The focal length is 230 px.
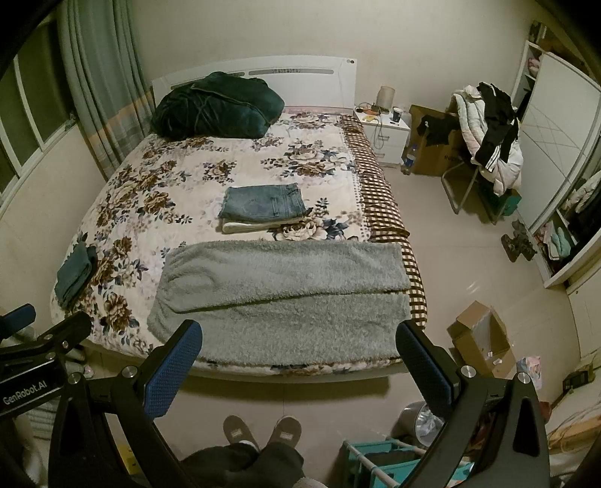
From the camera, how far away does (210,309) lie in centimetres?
70.5

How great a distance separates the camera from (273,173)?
1074 millimetres

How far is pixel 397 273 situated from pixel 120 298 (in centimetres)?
105.9

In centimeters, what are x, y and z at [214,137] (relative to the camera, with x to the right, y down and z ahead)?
(-56.6, -77.8, 129.7)

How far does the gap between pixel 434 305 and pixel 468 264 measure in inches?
20.99

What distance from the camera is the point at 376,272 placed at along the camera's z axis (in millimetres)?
757

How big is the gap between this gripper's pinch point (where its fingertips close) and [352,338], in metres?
0.604

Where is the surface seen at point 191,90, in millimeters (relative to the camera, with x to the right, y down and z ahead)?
(-749, -1137, 1155)

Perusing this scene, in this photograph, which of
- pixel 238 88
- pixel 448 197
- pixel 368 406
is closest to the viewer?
pixel 368 406

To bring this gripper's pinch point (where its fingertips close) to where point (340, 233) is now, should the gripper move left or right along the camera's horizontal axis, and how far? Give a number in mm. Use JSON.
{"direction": "right", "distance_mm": 149}

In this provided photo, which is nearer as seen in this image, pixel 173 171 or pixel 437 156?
pixel 173 171

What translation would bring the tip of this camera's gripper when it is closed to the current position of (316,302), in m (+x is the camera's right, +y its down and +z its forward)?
(0.050, 0.113, 0.582)

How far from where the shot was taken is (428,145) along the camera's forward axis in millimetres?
1583

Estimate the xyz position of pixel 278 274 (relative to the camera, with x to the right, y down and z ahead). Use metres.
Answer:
(-0.074, 0.065, 0.763)

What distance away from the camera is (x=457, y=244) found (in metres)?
1.497

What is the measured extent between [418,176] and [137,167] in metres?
2.346

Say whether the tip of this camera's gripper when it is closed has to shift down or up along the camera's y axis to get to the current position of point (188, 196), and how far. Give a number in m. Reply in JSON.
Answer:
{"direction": "up", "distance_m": 0.313}

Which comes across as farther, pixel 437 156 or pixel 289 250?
pixel 437 156

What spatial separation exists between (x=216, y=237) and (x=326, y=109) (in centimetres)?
149.4

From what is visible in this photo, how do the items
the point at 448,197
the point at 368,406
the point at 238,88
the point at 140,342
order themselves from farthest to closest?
the point at 448,197 > the point at 238,88 > the point at 368,406 > the point at 140,342

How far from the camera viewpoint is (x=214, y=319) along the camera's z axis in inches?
27.17

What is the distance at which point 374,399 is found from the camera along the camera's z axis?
93.3 cm

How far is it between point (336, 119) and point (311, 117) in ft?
0.613

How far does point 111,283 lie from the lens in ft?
2.350

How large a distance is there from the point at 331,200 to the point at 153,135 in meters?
1.573

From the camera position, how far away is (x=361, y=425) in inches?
33.85

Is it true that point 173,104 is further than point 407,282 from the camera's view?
Yes
